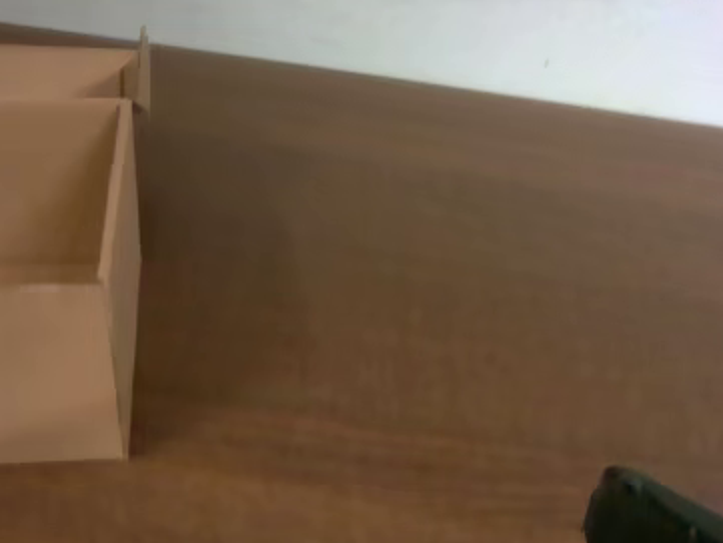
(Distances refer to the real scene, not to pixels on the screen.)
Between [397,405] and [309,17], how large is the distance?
0.397 metres

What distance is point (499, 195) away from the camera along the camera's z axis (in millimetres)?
477

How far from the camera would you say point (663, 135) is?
1.944ft

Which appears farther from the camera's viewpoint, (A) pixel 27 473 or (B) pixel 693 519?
(A) pixel 27 473

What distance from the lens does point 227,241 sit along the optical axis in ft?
1.276

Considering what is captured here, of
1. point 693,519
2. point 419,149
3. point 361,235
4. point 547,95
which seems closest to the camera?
point 693,519

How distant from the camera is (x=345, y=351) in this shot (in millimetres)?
337

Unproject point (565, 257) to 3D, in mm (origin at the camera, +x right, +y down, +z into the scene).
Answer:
(127, -9, 431)

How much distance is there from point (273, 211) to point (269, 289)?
76 mm

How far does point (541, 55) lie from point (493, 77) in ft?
0.141

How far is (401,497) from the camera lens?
27.7 cm

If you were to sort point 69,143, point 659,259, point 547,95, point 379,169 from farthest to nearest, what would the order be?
1. point 547,95
2. point 379,169
3. point 659,259
4. point 69,143

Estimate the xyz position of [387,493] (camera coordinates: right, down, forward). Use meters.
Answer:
(0.010, 0.094, 0.278)

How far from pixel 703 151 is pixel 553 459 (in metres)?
0.384

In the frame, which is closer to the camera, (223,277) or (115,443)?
(115,443)

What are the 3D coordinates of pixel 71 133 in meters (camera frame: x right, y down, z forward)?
(-0.140, -0.067, 0.298)

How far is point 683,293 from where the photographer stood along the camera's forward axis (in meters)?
0.420

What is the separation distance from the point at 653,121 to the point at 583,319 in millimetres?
308

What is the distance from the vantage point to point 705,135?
0.605 meters

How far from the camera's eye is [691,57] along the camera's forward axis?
58.2 centimetres

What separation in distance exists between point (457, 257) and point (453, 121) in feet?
0.613

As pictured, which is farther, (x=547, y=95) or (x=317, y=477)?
(x=547, y=95)

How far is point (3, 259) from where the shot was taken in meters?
0.338
